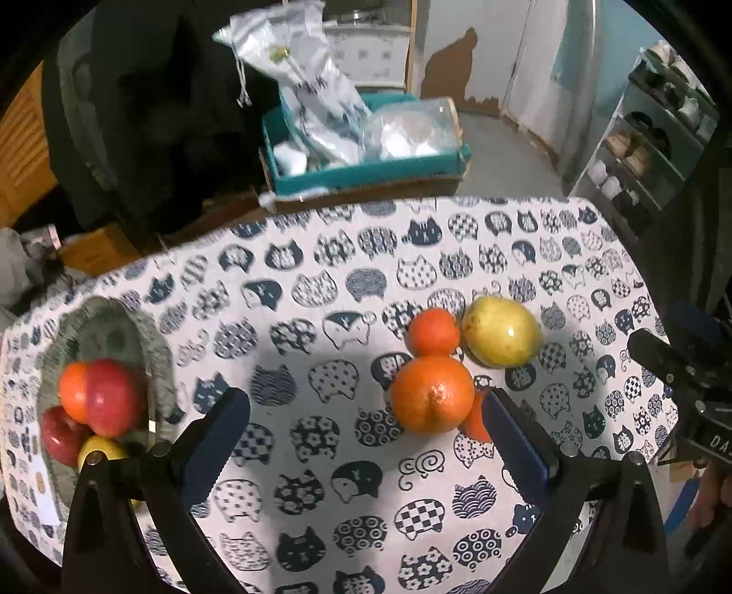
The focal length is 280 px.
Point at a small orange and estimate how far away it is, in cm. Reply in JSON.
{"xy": [433, 331], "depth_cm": 21.9}
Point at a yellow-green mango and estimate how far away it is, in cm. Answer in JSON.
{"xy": [501, 337], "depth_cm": 20.5}
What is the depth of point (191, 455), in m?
0.061
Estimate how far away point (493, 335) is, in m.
0.207
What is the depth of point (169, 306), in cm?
24.1
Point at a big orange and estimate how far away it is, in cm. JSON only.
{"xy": [433, 394], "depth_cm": 18.0}
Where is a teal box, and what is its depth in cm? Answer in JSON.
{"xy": [366, 176], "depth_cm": 40.5}
